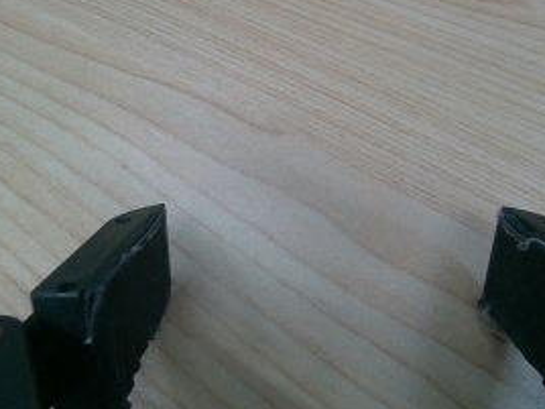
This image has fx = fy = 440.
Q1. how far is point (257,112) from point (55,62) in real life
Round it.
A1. 7 cm or so.

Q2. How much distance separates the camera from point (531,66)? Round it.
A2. About 14 cm from the camera.

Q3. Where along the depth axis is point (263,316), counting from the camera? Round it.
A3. About 10 cm from the camera.

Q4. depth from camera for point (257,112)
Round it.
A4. Estimated at 13 cm.

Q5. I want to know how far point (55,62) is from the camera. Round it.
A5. Close to 14 cm.

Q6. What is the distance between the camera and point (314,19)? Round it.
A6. Approximately 15 cm.

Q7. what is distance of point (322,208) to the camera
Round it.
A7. Roughly 11 cm.

